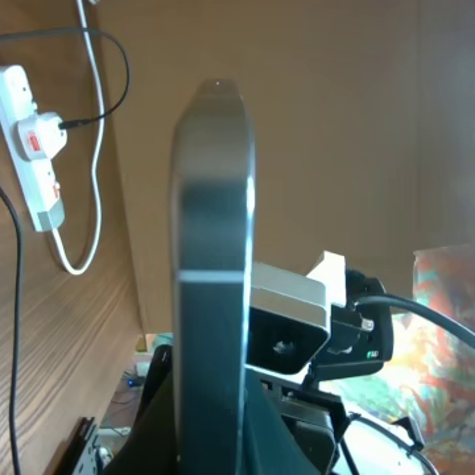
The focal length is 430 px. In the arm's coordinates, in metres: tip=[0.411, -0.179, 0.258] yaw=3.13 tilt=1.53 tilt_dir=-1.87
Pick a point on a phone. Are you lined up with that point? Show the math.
Phone: pixel (214, 264)
Going straight down, the gripper lands: left of the picture
Error right in the picture: about -0.050 m (measured in the arm's xy plane; from this camera angle, the point appears right of the landing spot)
Error up in the picture: about -0.011 m
Picture right, in the arm's axes = (cos(yaw), sin(yaw)) = (cos(3.13), sin(3.13)) = (-1.000, 0.012)
Picture up, in the arm's axes = (-sin(yaw), cos(yaw)) = (-0.012, -1.000)
Move = error right * picture right + error up * picture up = -0.050 * (-1.000, 0.012) + (-0.011) * (-0.012, -1.000) = (0.050, 0.010) m
New position = tip + move = (0.411, -0.179) + (0.050, 0.010) = (0.461, -0.169) m
Distance to move = sqrt(0.050^2 + 0.010^2) = 0.051 m
Lined up (within 0.02 m)? 0.051 >= 0.02, so no
